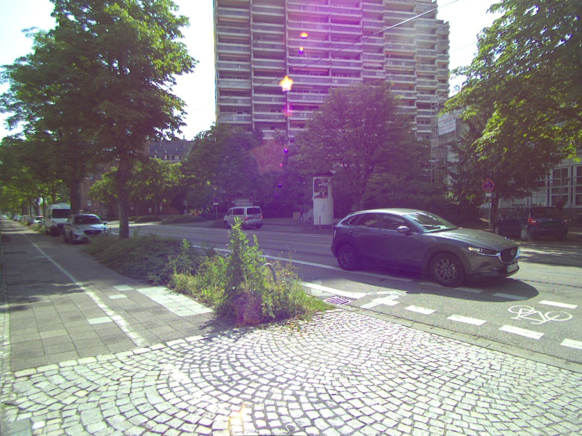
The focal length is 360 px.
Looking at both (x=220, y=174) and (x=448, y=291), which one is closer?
(x=448, y=291)

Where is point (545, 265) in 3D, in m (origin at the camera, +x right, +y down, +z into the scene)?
(6.23, 1.11, 9.12)

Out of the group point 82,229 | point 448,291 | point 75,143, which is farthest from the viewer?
point 75,143

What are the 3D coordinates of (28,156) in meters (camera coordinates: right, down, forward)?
(-17.57, -3.97, 23.08)

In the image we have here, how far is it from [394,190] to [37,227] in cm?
3098

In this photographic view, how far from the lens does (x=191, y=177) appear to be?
6217 cm

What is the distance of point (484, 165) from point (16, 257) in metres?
23.3

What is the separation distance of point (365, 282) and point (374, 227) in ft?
4.55

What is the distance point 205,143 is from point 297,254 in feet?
96.4

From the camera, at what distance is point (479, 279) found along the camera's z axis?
25.4 feet

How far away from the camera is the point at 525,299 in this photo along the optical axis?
20.2 feet

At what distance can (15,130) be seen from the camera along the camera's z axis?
21.1 metres

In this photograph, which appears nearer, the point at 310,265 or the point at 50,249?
the point at 310,265

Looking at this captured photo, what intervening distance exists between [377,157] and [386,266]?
16.8 meters

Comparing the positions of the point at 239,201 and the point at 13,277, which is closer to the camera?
the point at 13,277

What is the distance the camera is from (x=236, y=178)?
37236mm

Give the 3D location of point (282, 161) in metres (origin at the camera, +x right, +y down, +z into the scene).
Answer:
(-1.36, -7.93, 52.42)

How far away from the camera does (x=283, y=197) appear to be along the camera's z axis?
166 ft

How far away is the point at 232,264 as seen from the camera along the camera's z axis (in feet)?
18.4

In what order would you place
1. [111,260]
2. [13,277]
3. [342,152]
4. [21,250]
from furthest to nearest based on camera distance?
[342,152]
[21,250]
[111,260]
[13,277]

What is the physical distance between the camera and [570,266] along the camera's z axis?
8.93 meters

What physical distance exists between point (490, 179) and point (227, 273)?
18756 millimetres

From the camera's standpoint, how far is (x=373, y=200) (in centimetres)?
3012
